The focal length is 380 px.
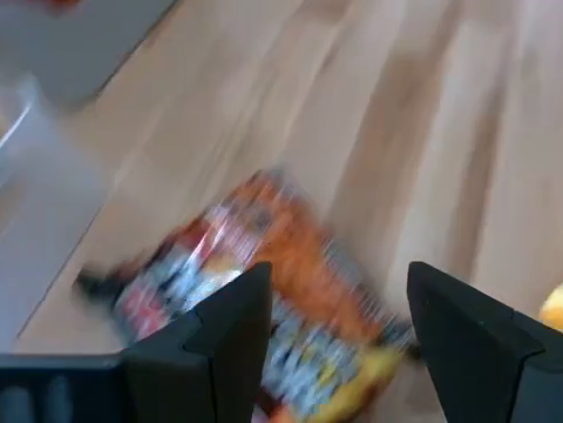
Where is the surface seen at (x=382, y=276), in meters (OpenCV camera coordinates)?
(0.056, 0.036, 0.206)

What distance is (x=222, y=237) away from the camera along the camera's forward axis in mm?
191

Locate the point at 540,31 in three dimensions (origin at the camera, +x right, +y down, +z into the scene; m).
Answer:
(0.201, -0.140, 0.279)

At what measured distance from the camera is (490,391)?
0.212 ft

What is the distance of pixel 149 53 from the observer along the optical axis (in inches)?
12.20

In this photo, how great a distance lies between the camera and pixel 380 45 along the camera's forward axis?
0.29m

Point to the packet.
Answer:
(278,282)

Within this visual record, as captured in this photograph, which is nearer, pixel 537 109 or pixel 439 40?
pixel 537 109

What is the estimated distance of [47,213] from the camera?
24.5 centimetres

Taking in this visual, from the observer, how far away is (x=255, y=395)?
3.41 inches

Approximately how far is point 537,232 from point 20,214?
0.31 metres

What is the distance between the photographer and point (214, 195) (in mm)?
243

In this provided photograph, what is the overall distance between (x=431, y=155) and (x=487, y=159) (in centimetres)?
3.6

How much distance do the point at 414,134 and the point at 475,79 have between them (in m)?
0.07

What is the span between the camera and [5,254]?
237 millimetres

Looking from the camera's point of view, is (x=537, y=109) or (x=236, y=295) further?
(x=537, y=109)

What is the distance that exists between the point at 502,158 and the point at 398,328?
13.5cm

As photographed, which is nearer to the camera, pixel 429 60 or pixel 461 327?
pixel 461 327
